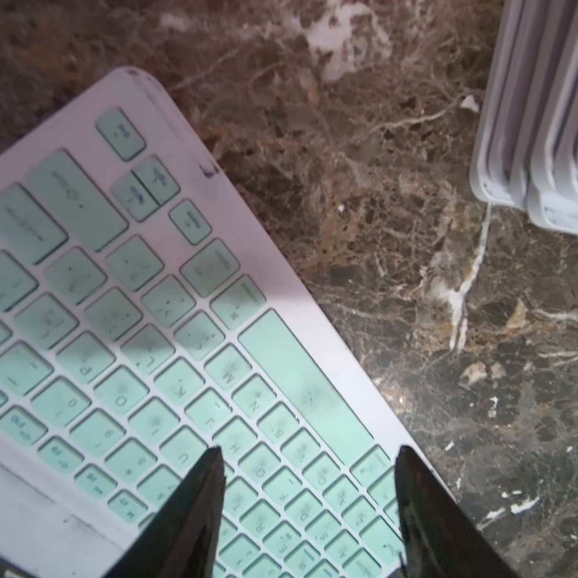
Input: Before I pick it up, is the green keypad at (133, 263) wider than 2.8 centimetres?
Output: Nope.
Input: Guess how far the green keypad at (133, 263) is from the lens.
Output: About 0.119 metres.
